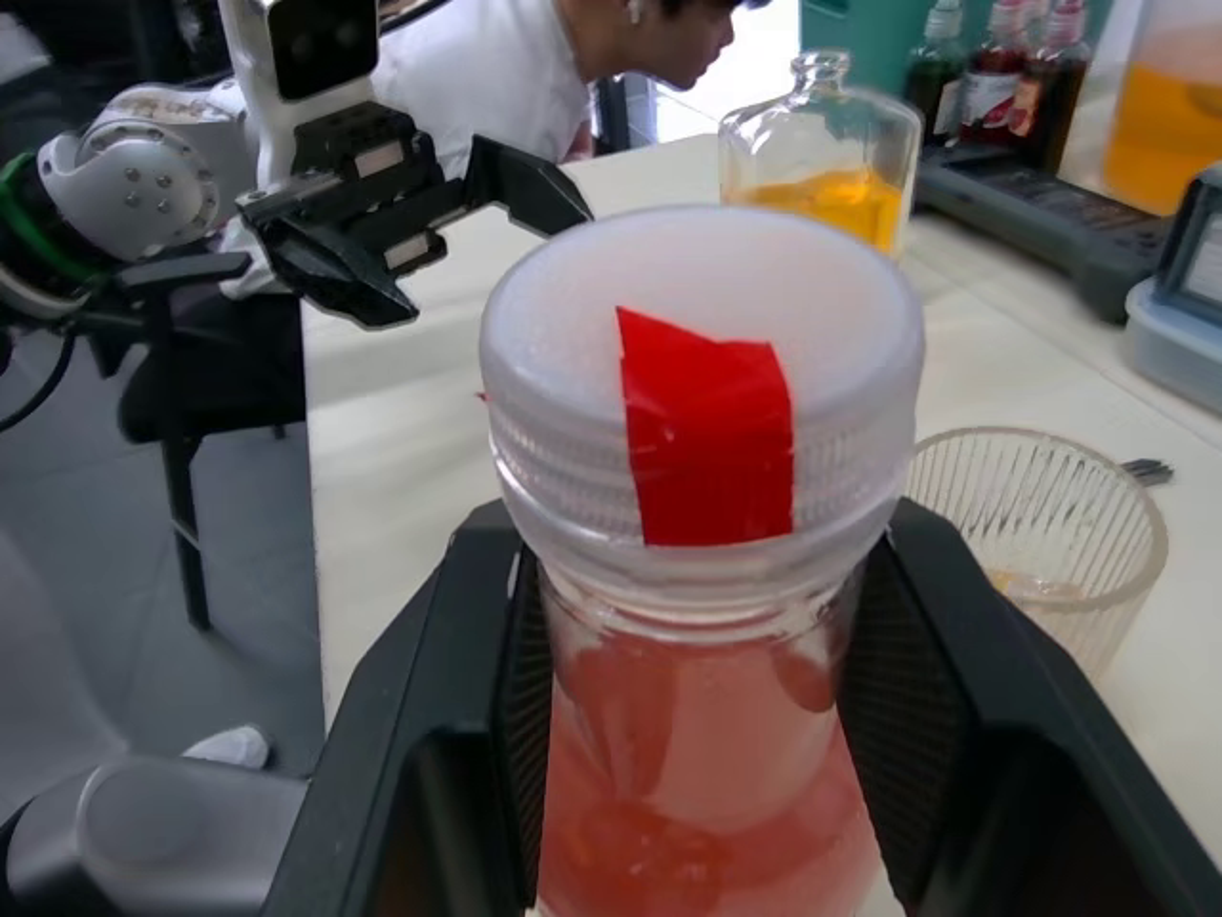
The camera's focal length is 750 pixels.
which direction does the juice bottle have to move sideways to be centered in the pic? Return JSON. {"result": "left"}
For the juice bottle at pixel (825, 153) to reach the location of the round whitish cap at pixel (732, 276), what distances along the camera's left/right, up/down and forward/back are needed? Answer in centimetres. Positive means left and up and forward. Return JSON. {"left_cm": 9.6, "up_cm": -13.1, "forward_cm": -30.4}
Is the round whitish cap at pixel (732, 276) too big across to fit between gripper fingers set to 2 centimetres? Return JSON. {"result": true}
